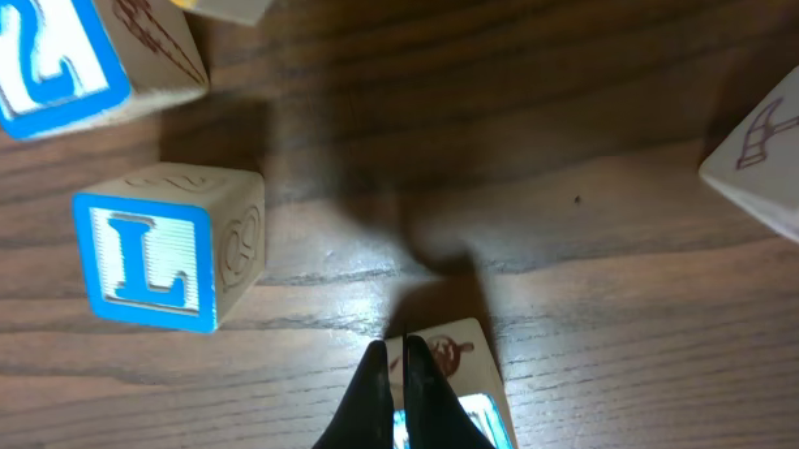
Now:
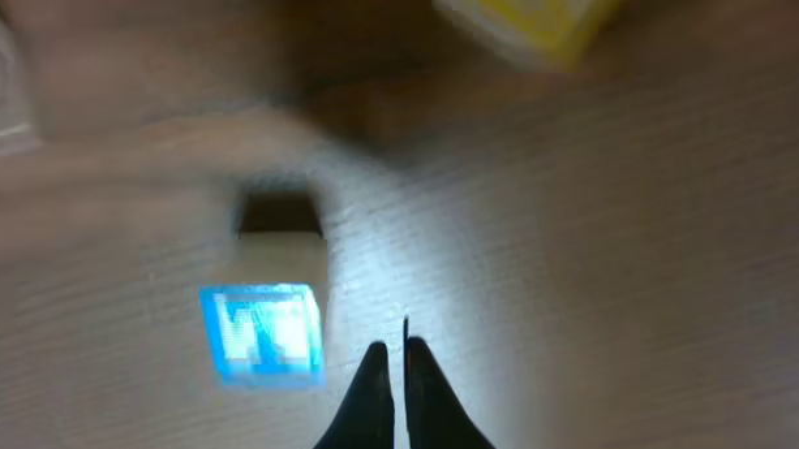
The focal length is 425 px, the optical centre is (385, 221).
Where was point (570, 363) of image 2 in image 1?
out of view
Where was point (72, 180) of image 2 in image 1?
[281, 317]
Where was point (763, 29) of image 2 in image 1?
out of view
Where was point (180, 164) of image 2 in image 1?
[391, 313]
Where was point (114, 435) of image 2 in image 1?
out of view
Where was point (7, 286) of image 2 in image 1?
[197, 403]
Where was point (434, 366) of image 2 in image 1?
on the gripper
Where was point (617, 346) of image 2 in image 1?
out of view
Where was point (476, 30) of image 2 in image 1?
[739, 210]
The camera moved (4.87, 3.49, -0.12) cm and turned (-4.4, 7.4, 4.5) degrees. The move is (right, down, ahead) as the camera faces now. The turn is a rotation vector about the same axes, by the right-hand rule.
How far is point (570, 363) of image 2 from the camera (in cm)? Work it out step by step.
In image 1: out of view, so can't triangulate
Depth by eye ≈ 16.5 cm
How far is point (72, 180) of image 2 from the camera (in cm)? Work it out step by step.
In image 1: (281, 317)
Lens distortion: small
Corrected for the turn = (281, 317) rotated by (4.4, -7.4, -4.5) degrees = (230, 297)
Shift in x = 230 - 72 = 158 px
Pixels from centre = 230 - 385 = -155 px
Depth = (focal length * move right - pixels from centre * move ahead) / shift = (425 * 4.87 - (-155) * (-0.12)) / 158 = (2069.75 - 18.6) / 158 = 2051.15 / 158 = 13.0 cm
